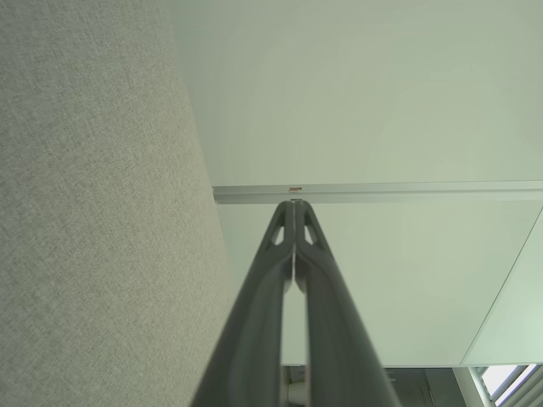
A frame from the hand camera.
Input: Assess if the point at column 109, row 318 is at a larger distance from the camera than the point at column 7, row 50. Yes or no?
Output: yes
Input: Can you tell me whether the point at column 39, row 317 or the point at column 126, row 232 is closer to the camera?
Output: the point at column 39, row 317
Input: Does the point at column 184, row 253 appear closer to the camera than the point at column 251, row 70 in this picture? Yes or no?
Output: yes
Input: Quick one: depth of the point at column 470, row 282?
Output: about 98.8 centimetres
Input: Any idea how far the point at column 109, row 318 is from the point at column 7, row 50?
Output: about 18.0 centimetres
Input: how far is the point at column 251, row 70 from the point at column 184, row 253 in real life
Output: about 47.3 centimetres
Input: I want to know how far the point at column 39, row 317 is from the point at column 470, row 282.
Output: about 123.1 centimetres
